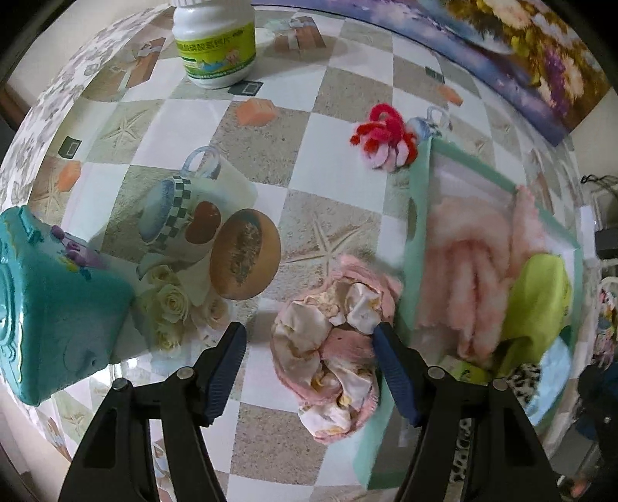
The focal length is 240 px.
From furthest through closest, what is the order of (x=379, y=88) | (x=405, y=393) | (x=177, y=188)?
(x=379, y=88), (x=177, y=188), (x=405, y=393)

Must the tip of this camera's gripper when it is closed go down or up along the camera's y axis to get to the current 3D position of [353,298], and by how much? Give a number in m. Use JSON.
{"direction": "up", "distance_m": 0.018}

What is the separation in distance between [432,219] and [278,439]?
0.162m

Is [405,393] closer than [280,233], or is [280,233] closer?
[405,393]

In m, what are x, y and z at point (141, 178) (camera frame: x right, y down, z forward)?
(-0.115, -0.060, 0.126)

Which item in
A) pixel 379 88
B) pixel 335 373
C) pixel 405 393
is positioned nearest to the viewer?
pixel 405 393

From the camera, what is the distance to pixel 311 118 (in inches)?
5.68

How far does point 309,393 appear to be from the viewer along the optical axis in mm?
105

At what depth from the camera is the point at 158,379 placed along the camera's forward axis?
0.115 metres

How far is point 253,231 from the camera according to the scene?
5.20 inches

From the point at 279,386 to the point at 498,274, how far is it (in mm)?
146

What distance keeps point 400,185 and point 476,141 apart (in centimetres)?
12.1

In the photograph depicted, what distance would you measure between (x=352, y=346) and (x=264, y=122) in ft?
0.495

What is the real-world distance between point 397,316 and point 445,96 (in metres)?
0.224

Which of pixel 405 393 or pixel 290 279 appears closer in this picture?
pixel 405 393

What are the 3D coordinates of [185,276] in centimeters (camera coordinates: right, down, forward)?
(-7.1, 0.7, 12.5)

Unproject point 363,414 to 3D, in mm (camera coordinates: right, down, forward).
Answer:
(30, 80, 106)

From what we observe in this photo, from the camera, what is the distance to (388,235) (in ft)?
0.463

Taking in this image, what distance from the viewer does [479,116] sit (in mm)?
168

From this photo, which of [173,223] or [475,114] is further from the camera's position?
[475,114]

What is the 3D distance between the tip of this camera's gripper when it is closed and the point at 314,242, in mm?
48

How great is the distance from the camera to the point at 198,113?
136mm

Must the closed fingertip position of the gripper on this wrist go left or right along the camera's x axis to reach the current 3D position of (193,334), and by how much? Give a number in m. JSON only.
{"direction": "left", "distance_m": 0.066}

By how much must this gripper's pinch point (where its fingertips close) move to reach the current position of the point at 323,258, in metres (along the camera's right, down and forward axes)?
(0.009, -0.039, 0.004)

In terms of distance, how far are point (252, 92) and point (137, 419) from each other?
205mm

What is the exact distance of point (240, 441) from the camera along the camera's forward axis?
116 millimetres

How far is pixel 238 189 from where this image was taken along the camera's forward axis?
133mm
